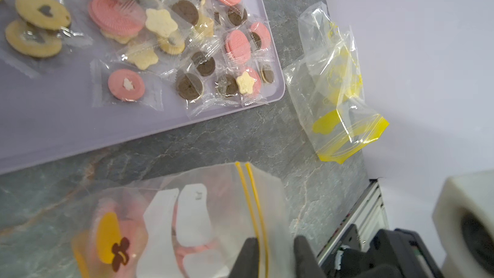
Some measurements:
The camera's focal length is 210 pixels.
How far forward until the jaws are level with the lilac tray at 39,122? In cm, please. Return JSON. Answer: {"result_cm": 9.0}
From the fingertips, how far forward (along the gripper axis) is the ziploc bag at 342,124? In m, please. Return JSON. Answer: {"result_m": 0.274}
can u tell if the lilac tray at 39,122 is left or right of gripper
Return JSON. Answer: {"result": "left"}
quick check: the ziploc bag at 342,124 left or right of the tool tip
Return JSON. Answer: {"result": "right"}
